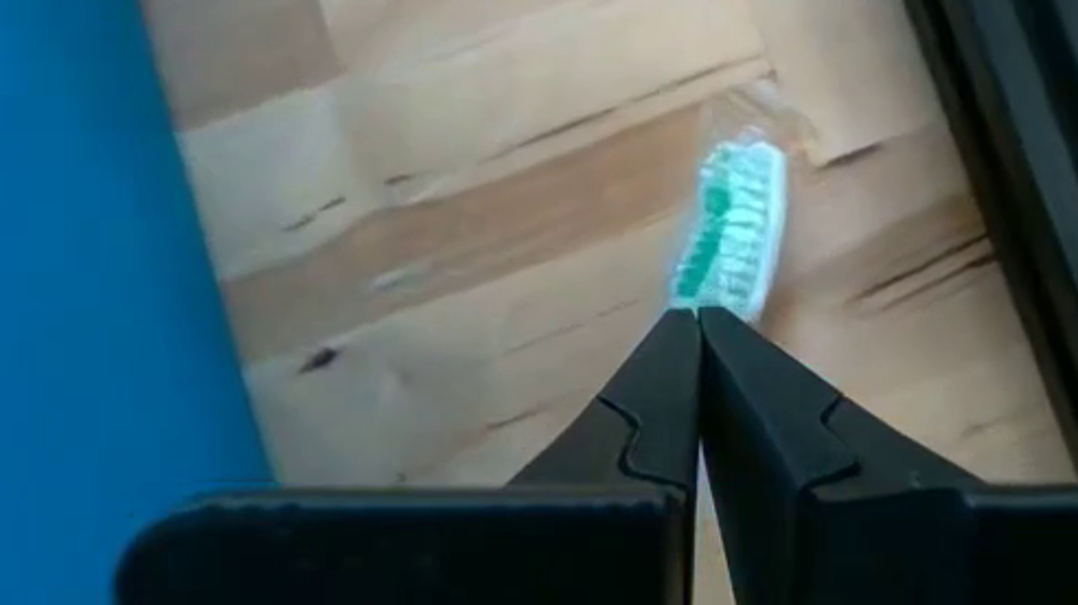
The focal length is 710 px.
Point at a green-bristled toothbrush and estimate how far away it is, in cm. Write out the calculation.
Position in the image: (724, 275)
Edge pixels: (698, 219), (781, 240)
Size in pixels = sqrt((781 - 698)^2 + (240 - 219)^2) = 86 px
Real size: about 1.4 cm
Distance = focal length * real size / size in pixels = 710 * 1.4 / 86 = 11.6 cm
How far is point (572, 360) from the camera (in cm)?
12.5
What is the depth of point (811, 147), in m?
0.126
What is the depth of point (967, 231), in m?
0.126
